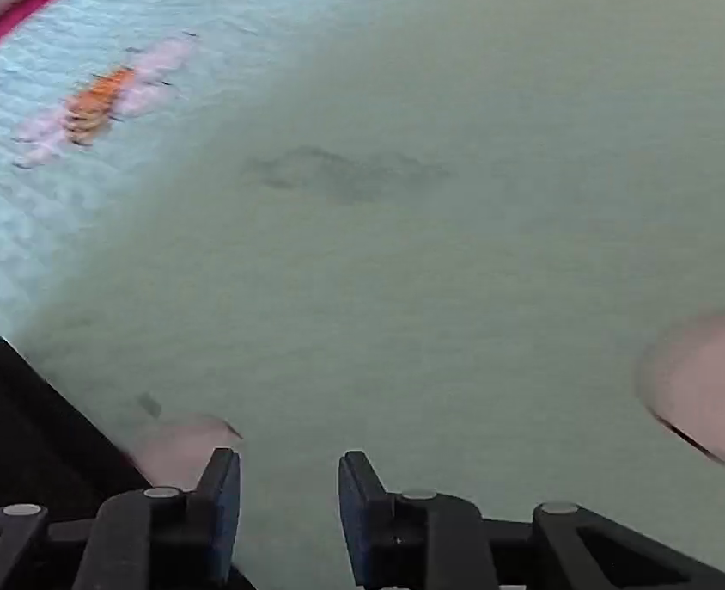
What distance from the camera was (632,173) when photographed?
0.899ft

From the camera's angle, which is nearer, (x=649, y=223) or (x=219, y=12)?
(x=649, y=223)

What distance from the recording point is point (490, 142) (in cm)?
31.4

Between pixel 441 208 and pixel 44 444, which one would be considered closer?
pixel 44 444

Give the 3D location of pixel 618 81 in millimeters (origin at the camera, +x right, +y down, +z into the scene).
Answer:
(142, -116, 318)

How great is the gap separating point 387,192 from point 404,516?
0.766ft

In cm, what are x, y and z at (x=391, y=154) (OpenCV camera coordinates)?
(1.6, -7.3, 32.8)

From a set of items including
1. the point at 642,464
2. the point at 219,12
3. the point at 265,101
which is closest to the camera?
the point at 642,464

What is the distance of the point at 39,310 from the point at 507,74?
30.1 centimetres

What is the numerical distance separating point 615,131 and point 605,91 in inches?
1.41

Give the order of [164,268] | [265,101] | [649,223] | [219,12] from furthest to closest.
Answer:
1. [219,12]
2. [265,101]
3. [164,268]
4. [649,223]

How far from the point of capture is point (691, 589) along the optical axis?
6.6cm

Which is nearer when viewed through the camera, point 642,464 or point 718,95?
point 642,464

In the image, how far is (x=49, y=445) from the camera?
218 mm

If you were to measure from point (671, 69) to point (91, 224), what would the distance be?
35.7cm

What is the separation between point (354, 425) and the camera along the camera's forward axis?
23.4 centimetres

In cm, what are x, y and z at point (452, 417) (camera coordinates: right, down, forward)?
(3.2, 4.3, 22.4)

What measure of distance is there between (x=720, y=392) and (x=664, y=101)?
0.169m

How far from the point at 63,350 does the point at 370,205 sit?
173 mm

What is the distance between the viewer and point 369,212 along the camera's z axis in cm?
30.5

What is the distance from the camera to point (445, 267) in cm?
27.1

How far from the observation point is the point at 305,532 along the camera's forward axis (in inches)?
8.31

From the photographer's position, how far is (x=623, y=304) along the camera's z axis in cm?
23.3
